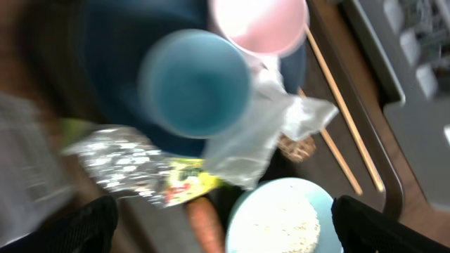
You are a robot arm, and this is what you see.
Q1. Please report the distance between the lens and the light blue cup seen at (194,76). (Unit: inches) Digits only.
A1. 6.7

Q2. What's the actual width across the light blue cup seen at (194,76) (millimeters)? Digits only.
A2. 75

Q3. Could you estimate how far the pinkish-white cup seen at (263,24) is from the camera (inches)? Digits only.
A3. 7.4

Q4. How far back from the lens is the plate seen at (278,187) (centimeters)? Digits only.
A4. 23.2

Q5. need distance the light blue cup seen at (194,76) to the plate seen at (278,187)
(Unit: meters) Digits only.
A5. 0.139

